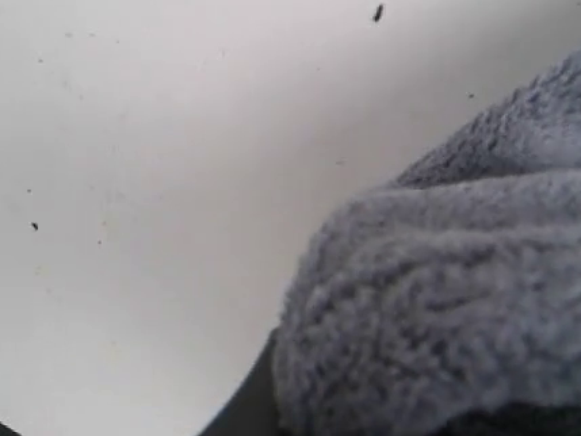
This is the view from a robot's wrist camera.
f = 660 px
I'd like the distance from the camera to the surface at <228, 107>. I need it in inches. Estimated at 8.8 inches.
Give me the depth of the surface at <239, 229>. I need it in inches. It's 9.4 inches away.
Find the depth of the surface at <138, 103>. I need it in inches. It's roughly 9.4 inches from the lens.
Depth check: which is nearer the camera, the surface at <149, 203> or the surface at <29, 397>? The surface at <149, 203> is in front.
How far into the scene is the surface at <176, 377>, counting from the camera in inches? Somewhere near 10.8 inches.
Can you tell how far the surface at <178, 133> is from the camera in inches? Depth: 9.3 inches.
